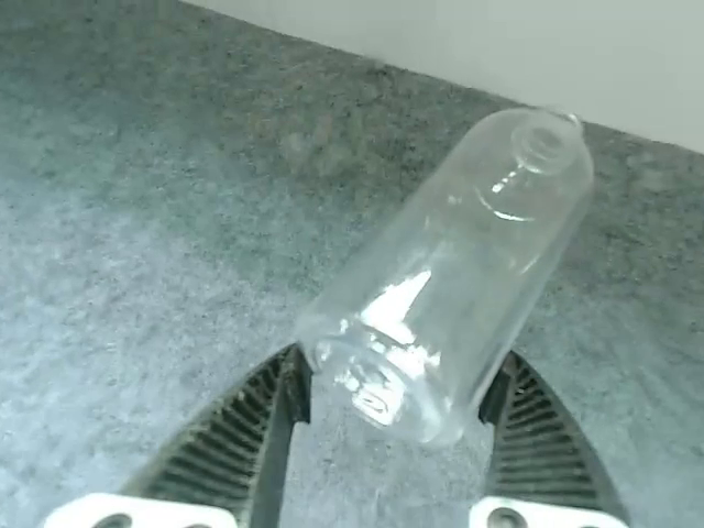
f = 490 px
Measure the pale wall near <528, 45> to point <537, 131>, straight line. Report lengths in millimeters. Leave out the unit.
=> 135
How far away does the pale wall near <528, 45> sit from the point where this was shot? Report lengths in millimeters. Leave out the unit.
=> 261
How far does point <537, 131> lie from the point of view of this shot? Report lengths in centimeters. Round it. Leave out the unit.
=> 15
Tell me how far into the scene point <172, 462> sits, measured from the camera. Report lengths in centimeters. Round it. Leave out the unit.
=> 9
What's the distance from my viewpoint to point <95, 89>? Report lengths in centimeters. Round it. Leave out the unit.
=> 29
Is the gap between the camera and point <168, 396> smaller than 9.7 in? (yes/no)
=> Yes.
